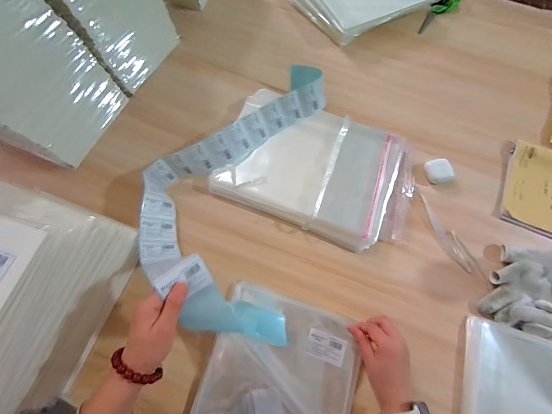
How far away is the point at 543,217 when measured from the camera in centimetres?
51.8

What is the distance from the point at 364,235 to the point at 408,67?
0.455 metres

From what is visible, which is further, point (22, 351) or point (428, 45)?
point (428, 45)

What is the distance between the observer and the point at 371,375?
0.384 meters

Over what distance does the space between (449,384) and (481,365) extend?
57 mm

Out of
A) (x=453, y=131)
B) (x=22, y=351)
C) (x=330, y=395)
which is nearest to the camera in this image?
(x=22, y=351)

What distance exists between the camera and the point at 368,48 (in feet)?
2.226

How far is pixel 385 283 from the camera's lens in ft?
1.573

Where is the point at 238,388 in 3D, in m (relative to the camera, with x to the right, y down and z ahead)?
(-0.057, 0.275, 0.419)

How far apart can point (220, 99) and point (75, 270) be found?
43.5 cm

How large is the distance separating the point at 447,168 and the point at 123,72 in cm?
68.4

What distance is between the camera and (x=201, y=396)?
1.381 feet

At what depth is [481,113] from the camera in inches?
24.18

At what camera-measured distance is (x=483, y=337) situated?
446 millimetres

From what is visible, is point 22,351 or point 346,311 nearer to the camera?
point 22,351

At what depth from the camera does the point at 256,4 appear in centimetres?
70.4

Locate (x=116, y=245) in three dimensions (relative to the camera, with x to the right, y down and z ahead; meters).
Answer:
(-0.247, 0.060, 0.429)

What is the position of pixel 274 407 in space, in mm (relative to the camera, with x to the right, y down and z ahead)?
(-2, 290, 399)

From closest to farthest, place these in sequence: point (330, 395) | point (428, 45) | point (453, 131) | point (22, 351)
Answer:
point (22, 351) < point (330, 395) < point (453, 131) < point (428, 45)

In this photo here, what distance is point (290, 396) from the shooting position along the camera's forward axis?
419 mm

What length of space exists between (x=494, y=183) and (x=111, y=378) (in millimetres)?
702

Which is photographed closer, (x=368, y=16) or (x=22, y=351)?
(x=22, y=351)

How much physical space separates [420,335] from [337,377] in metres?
0.156
